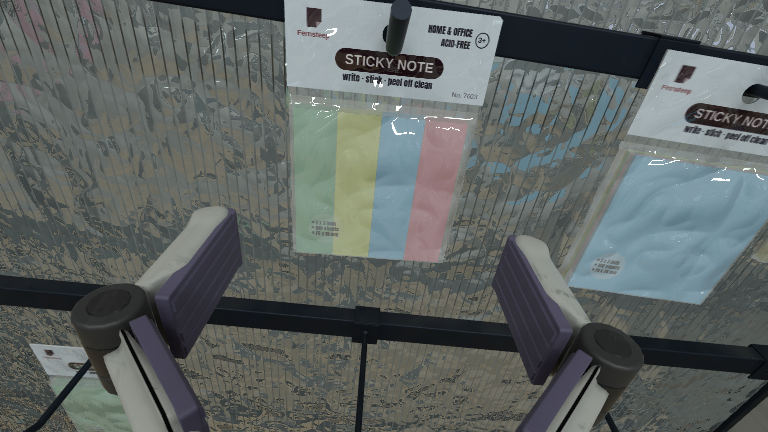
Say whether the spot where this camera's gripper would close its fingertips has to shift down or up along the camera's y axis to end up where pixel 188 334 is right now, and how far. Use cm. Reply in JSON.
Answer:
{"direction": "down", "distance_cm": 2.1}

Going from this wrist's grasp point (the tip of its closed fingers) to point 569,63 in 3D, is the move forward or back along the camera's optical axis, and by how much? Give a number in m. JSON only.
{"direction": "forward", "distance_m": 0.061}

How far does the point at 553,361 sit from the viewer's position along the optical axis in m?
0.101

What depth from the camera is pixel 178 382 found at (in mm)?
72

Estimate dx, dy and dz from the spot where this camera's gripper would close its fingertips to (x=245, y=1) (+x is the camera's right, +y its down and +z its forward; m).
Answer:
(-0.065, -0.120, 0.048)

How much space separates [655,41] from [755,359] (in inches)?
12.46

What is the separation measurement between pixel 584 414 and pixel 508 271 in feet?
0.170

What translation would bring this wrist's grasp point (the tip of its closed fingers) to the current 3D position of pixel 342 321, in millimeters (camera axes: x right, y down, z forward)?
(-30, 77, 169)

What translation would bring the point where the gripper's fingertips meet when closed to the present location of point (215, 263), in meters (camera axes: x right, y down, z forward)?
(-0.048, 0.003, -0.023)

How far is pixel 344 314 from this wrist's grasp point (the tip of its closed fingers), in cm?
19.1

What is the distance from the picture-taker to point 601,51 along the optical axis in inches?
7.61

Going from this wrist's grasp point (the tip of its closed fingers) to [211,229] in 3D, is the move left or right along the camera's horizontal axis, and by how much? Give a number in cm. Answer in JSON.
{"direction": "left", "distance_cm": 5.0}

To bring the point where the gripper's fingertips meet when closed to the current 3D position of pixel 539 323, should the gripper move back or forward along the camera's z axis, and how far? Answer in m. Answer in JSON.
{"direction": "back", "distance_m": 0.031}

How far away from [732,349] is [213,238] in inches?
17.37

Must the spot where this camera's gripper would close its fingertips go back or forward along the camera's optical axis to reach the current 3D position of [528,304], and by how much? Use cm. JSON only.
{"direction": "back", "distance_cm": 2.4}

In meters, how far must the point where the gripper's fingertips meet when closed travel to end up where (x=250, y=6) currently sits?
0.143

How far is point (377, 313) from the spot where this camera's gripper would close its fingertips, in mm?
191

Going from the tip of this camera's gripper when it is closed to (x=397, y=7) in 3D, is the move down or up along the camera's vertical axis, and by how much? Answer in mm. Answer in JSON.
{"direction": "up", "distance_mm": 58}

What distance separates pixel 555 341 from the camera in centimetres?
9.7

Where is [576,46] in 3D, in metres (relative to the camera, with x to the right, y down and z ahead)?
(0.102, -0.090, 0.192)
